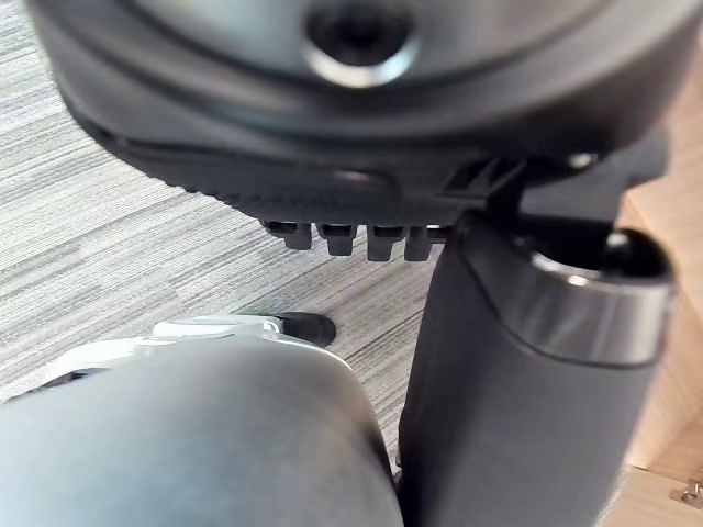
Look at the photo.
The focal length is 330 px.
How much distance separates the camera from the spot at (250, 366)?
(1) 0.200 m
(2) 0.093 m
(2) 0.093 m
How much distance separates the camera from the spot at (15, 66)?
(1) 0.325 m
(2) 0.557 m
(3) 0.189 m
(2) 0.557 m
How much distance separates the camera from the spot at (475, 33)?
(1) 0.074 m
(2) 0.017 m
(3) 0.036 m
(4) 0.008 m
(3) 0.036 m
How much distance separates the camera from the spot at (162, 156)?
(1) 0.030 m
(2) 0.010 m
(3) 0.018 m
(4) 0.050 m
(4) 0.050 m
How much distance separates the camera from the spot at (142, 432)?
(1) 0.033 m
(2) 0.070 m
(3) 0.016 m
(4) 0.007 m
(2) 0.070 m
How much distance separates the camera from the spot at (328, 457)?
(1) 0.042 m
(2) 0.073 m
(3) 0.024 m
(2) 0.073 m
